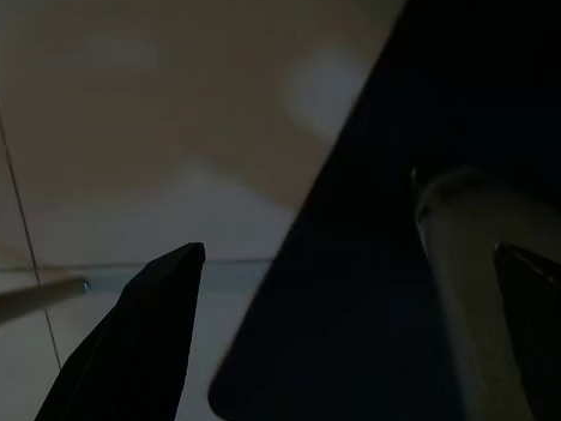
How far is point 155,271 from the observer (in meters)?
0.10

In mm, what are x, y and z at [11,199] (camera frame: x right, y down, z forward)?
(-361, -15, 665)

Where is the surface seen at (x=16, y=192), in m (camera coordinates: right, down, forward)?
(-0.353, -0.024, 0.661)

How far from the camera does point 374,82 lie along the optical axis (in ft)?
1.82

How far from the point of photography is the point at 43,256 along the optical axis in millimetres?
677

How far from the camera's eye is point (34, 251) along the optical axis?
2.236ft

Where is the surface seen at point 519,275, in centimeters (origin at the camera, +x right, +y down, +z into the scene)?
(5.0, 1.4, 9.7)

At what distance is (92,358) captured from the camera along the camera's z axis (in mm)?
74

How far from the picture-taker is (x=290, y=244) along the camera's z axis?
2.063 feet

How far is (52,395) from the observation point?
0.232 ft

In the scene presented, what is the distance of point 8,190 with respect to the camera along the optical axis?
66.1 cm

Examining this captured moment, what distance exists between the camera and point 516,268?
9.9 centimetres
